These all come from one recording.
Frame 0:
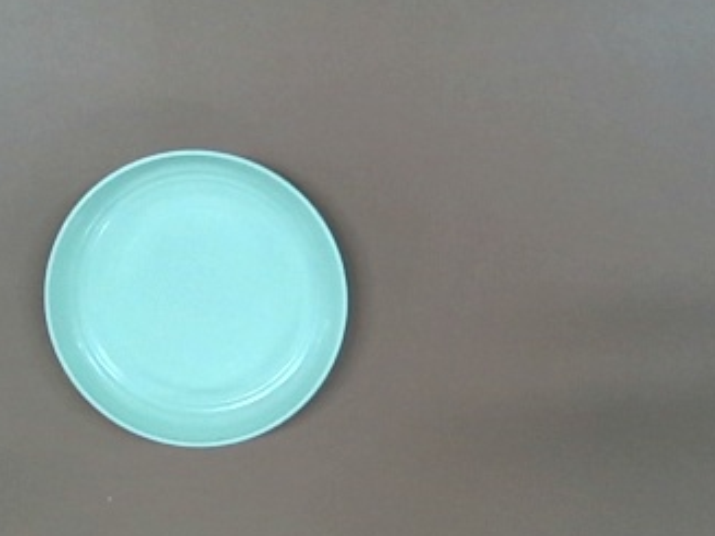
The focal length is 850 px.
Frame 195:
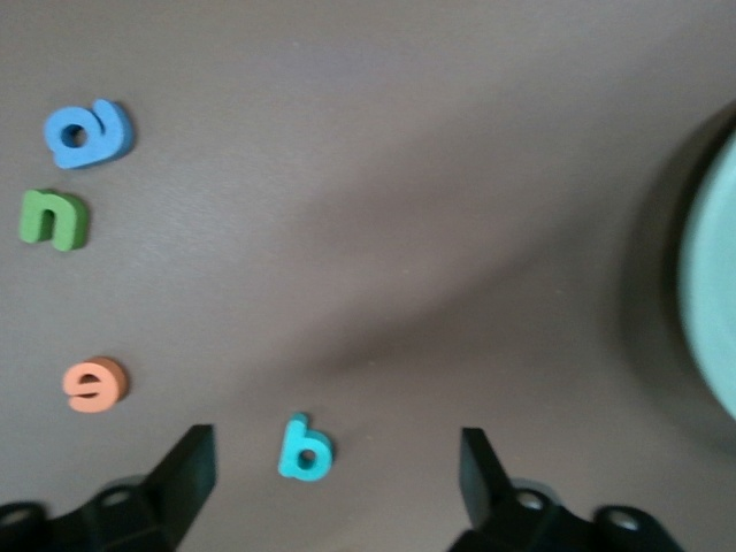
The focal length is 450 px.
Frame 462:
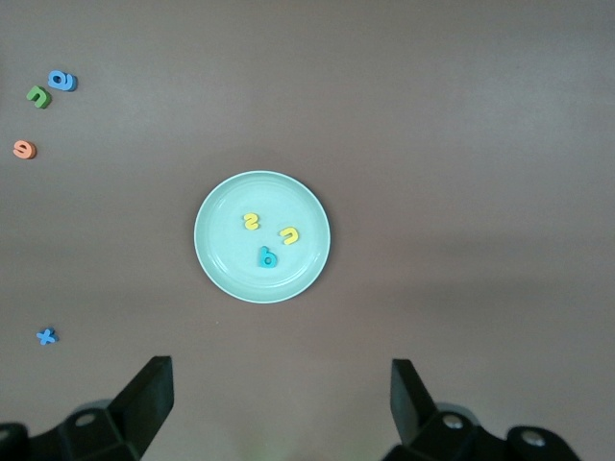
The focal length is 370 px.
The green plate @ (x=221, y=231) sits 556 millimeters from the camera.
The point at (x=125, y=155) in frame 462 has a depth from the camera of 545 millimeters.
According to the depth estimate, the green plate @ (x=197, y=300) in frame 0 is 568 millimeters from the camera.
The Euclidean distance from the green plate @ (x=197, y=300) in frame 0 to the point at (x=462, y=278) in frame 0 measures 180 millimeters.
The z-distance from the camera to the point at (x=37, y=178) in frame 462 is 553 millimeters.
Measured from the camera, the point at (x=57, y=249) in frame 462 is 575 millimeters away.
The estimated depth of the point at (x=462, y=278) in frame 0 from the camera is 581 millimeters.
